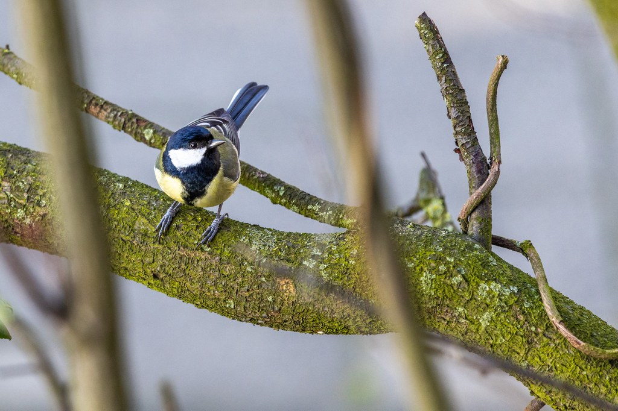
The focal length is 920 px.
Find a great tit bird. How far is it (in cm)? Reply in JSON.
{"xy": [205, 159], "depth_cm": 59.1}
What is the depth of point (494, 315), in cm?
43.2
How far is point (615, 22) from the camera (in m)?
0.481
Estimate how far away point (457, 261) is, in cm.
44.3
